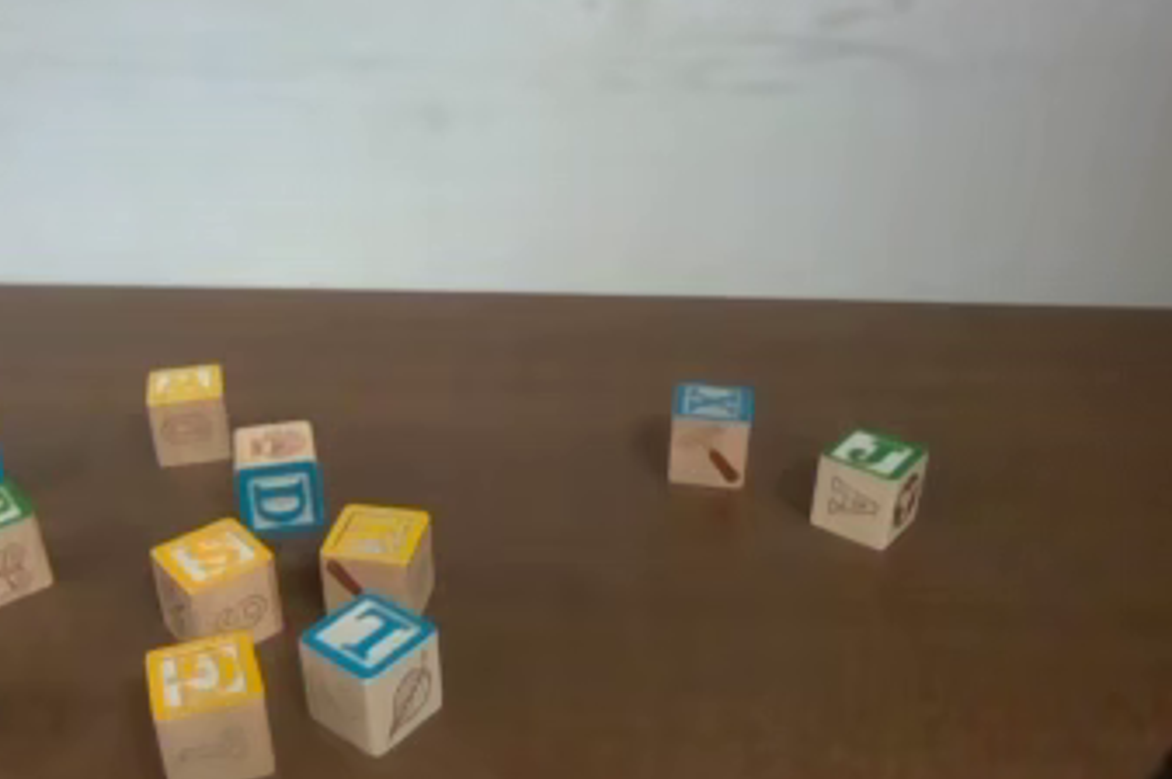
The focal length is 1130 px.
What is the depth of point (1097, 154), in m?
0.566
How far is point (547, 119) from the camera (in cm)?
58.2
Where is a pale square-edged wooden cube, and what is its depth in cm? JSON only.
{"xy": [206, 683], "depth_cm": 31.6}
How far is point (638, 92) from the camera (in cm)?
57.1
